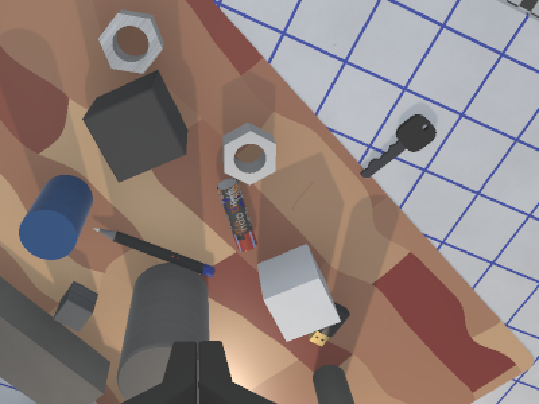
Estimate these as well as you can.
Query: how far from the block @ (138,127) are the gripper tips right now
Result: Close to 14 cm.
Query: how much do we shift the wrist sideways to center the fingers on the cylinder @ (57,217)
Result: Approximately 8 cm to the left.
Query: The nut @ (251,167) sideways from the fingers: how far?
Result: Probably 3 cm to the right.
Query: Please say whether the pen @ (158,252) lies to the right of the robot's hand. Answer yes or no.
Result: No
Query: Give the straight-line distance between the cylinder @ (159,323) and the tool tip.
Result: Estimated at 14 cm.
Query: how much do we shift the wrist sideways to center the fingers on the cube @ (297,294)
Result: Roughly 6 cm to the right.
